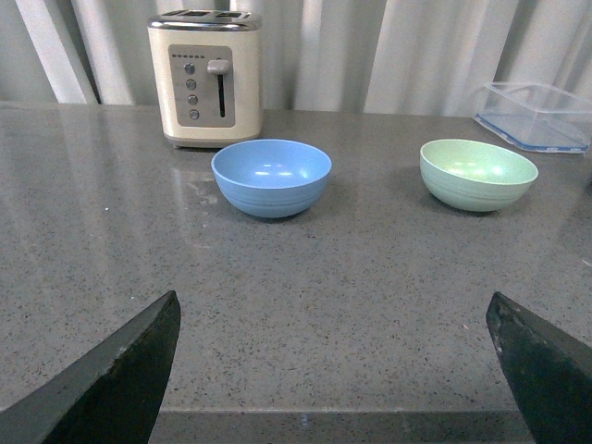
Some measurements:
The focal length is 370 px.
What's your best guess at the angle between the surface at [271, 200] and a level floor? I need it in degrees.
roughly 73°

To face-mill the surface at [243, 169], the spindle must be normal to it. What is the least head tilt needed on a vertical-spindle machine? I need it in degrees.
roughly 66°

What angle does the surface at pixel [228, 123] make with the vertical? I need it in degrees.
roughly 3°

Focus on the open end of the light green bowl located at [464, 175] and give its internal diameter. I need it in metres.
roughly 0.12 m

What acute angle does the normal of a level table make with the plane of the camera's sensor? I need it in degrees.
roughly 32°

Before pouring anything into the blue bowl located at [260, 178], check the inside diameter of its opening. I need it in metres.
roughly 0.13 m

